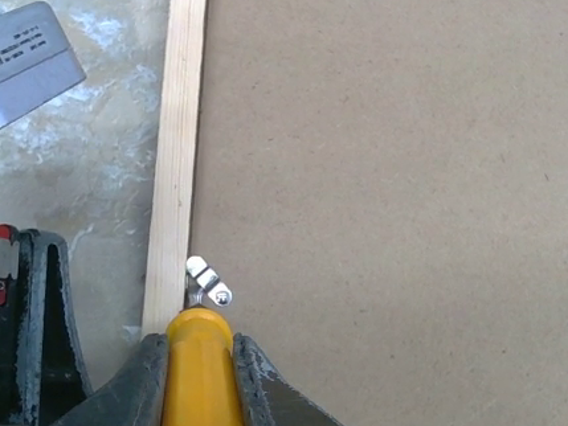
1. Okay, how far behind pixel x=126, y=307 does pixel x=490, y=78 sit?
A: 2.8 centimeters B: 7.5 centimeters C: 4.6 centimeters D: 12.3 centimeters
C
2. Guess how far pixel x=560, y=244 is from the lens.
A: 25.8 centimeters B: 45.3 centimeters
A
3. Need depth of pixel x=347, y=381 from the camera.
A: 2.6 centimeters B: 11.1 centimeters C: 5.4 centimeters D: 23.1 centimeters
D
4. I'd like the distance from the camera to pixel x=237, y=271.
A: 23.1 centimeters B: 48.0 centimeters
A
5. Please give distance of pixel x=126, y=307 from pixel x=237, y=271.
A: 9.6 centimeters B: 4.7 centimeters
B
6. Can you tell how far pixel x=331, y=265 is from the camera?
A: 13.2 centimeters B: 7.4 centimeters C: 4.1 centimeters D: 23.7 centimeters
D
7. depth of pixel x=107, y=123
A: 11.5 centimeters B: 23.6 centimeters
B
